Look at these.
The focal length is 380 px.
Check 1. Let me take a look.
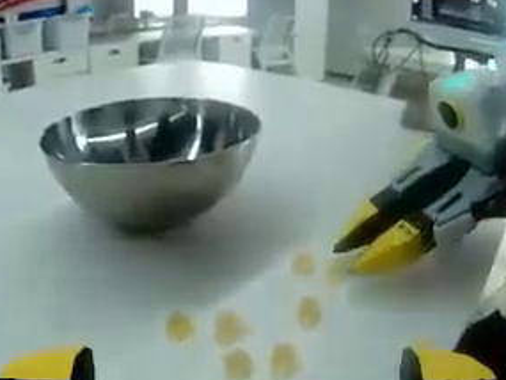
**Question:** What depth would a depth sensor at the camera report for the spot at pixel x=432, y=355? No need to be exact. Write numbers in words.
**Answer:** four inches

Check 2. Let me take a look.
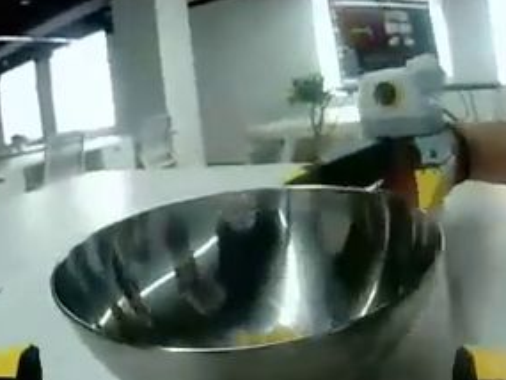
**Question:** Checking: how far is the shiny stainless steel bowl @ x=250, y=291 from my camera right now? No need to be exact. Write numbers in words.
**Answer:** nine inches

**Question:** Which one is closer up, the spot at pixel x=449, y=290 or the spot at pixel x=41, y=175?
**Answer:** the spot at pixel x=449, y=290

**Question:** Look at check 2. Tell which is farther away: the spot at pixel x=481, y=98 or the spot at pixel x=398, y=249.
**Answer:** the spot at pixel x=481, y=98

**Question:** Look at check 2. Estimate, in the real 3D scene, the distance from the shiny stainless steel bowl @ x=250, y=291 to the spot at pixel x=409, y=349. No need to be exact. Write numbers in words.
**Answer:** four inches

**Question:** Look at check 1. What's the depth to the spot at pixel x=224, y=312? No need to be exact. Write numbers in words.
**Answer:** ten inches

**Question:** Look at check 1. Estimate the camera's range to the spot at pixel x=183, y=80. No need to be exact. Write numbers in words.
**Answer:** thirty-eight inches

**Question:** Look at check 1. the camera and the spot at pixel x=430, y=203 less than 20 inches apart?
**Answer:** yes

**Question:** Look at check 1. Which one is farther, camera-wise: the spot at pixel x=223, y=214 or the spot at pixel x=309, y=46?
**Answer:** the spot at pixel x=309, y=46

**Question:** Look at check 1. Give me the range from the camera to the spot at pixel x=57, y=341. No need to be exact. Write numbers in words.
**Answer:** eight inches

